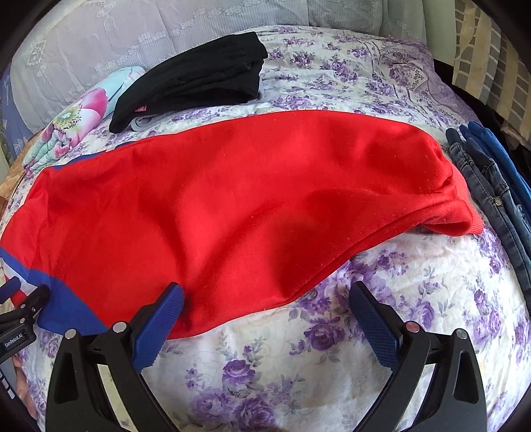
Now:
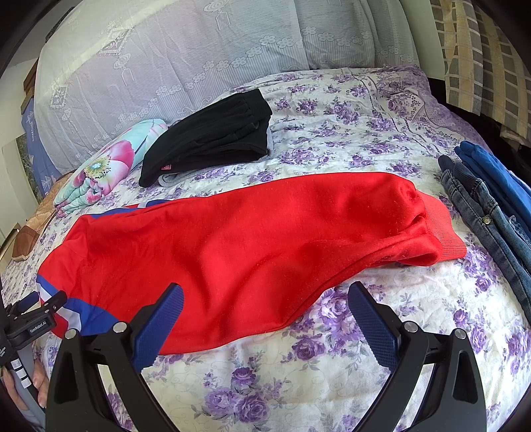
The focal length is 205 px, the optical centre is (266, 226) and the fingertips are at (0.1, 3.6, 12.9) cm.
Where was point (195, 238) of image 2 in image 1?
[169, 181]
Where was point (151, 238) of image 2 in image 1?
[114, 185]
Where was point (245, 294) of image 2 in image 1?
[235, 258]
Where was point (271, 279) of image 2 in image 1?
[271, 237]
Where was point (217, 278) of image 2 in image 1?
[197, 235]
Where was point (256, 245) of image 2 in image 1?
[250, 190]
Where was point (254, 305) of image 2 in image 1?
[248, 273]
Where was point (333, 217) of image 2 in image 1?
[351, 163]
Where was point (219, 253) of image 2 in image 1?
[199, 200]
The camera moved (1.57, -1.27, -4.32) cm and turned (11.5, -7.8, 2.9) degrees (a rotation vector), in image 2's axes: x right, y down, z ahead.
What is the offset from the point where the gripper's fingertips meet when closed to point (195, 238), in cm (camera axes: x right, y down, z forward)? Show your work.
Match in image 1: (169, 181)
Lens distortion: too large to triangulate
Estimated depth: about 18.7 cm
Right of the camera: about -6.8 cm
Down from the camera: about 1.1 cm
Offset = (right, down, depth) - fingertips = (-6.8, 1.1, 18.7) - (0.1, 3.6, 12.9) = (-6.9, -2.5, 5.8) cm
If I closed now, would that point be between the fingertips? no
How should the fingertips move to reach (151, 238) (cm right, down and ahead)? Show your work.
Match in image 1: (114, 185)
Lens distortion: too large to triangulate
Estimated depth: about 21.9 cm
Right of the camera: about -14.0 cm
Down from the camera: about 1.4 cm
Offset = (right, down, depth) - fingertips = (-14.0, 1.4, 21.9) - (0.1, 3.6, 12.9) = (-14.1, -2.2, 9.0) cm
If I closed now, would that point be between the fingertips? no
